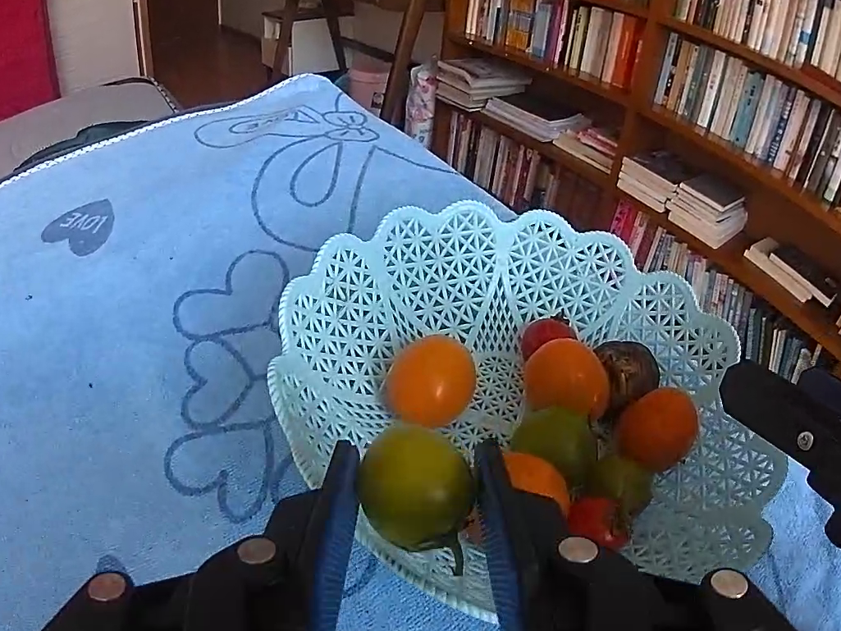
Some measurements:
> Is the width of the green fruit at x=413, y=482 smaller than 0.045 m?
yes
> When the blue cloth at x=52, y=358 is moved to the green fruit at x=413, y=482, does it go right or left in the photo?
right
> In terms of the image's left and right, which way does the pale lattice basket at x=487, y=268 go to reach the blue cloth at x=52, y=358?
left
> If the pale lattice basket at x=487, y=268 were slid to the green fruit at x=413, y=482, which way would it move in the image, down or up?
down
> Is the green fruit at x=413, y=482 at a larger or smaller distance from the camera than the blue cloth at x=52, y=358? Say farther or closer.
closer
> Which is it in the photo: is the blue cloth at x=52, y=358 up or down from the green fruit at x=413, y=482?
up
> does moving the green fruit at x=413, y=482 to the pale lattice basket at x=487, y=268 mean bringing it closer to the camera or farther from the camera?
farther
